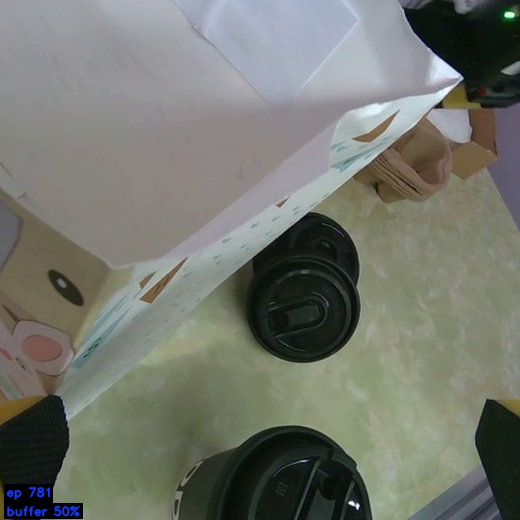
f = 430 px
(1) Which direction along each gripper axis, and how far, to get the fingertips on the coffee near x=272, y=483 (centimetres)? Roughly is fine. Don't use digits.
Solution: zero centimetres to the right, then eleven centimetres down, then five centimetres forward
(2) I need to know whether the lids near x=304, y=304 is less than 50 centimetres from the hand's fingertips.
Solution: yes
